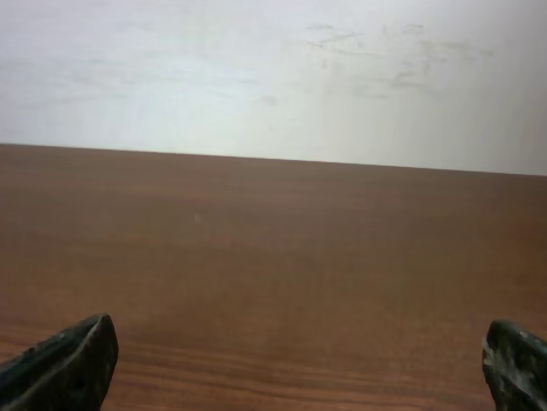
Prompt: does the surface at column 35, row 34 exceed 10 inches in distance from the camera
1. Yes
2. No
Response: 1

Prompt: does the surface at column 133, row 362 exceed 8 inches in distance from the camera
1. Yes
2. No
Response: 1

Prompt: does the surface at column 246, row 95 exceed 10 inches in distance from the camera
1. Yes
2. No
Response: 1

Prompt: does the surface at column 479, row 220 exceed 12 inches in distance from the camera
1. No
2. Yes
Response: 2

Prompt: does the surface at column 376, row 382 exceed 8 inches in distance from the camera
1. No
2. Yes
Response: 2

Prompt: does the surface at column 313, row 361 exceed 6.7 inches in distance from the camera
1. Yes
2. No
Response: 1

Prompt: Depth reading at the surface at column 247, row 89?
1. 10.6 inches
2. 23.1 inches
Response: 2

